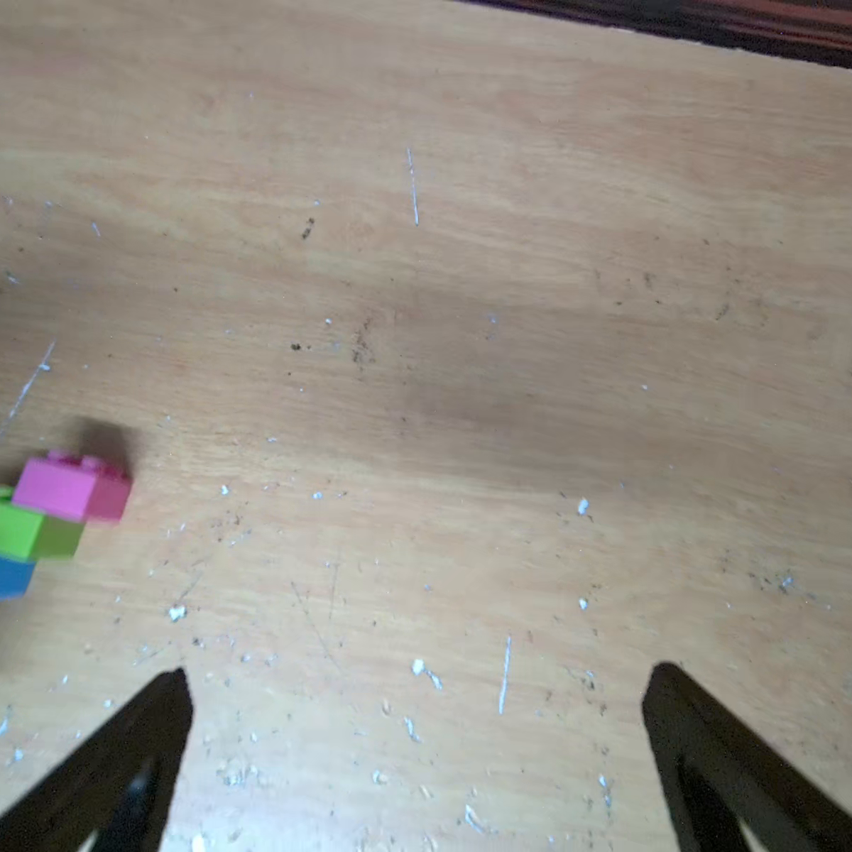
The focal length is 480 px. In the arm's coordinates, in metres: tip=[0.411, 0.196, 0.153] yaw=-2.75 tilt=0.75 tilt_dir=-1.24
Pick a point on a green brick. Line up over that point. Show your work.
Green brick: at (11, 530)
Where the gripper would land: (388, 622)
Offset right in the picture ≈ -0.154 m
Offset up in the picture ≈ 0.036 m
Picture right, in the arm's axes = (cos(yaw), sin(yaw)) = (cos(-2.75), sin(-2.75)) = (-0.924, -0.382)
Picture up, in the arm's axes = (-sin(yaw), cos(yaw)) = (0.382, -0.924)
Move = offset right · picture right + offset up · picture up = -0.154 · (-0.924, -0.382) + 0.036 · (0.382, -0.924) = (0.156, 0.026) m
New position = tip + move = (0.411, 0.196) + (0.156, 0.026) = (0.567, 0.222) m
Length of the move = √(0.156² + 0.026²) = 0.158 m
Lined up to begin with (within 0.02 m)? 0.158 ≥ 0.02, so no
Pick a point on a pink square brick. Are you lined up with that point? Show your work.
Pink square brick: at (77, 489)
Where the gripper would land: (388, 622)
Offset right in the picture ≈ -0.133 m
Offset up in the picture ≈ 0.053 m
Picture right, in the arm's axes = (cos(yaw), sin(yaw)) = (cos(-2.75), sin(-2.75)) = (-0.924, -0.382)
Picture up, in the arm's axes = (-sin(yaw), cos(yaw)) = (0.382, -0.924)
Move = offset right · picture right + offset up · picture up = -0.133 · (-0.924, -0.382) + 0.053 · (0.382, -0.924) = (0.143, 0.002) m
New position = tip + move = (0.411, 0.196) + (0.143, 0.002) = (0.554, 0.198) m
Length of the move = √(0.143² + 0.002²) = 0.143 m
Lined up (within 0.02 m)? 0.143 ≥ 0.02, so no
